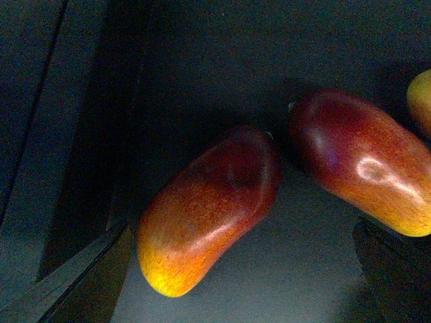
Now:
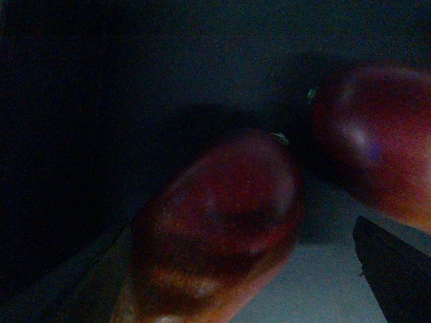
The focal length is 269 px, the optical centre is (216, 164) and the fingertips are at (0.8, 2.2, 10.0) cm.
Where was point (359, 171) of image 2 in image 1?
[314, 159]
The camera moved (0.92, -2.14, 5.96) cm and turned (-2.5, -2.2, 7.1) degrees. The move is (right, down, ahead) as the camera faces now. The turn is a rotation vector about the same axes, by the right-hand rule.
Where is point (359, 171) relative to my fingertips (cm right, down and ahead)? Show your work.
In image 1: (314, 159)
Lens distortion: small
Corrected for the turn = (314, 159) rotated by (2.5, 2.2, -7.1) degrees = (324, 134)
Disparity in y = 134 − 171 = -37 px
Pixels from centre = 134 − 164 = -30 px
Depth = (focal length × move down − pixels from centre × move ahead) ÷ disparity = (269 × (-2.14) − (-30) × 5.96) ÷ (-37) = (-575.66 − (-178.8)) ÷ (-37) = -396.86 ÷ (-37) = 10.7 cm
Right of the camera = (x − centre x) × depth ÷ focal length = (359 − 216) × 10.7 ÷ 269 = 5.7 cm
Down from the camera = (y − centre y) × depth ÷ focal length = (171 − 164) × 10.7 ÷ 269 = 0.3 cm
Offset = (right, down, depth) − fingertips = (5.7, 0.3, 10.7) − (0.8, 2.2, 10.0) = (4.9, -1.9, 0.7) cm
Between the fingers? no
